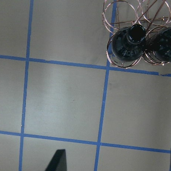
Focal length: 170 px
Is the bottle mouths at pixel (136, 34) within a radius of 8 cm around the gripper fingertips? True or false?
false

